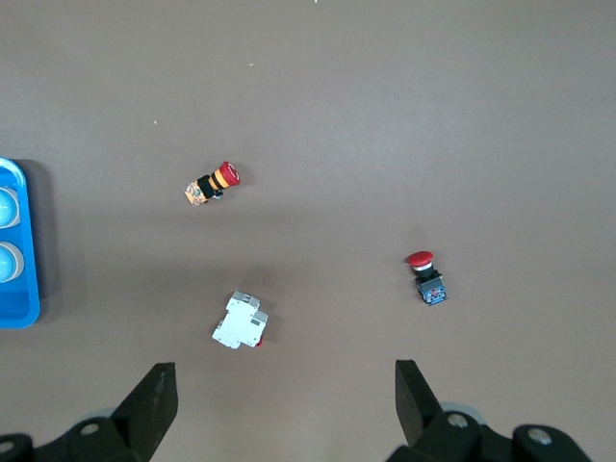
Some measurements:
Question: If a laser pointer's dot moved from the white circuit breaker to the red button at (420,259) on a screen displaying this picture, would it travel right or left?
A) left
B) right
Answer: B

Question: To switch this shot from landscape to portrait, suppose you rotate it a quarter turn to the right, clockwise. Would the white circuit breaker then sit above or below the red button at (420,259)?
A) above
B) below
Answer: A

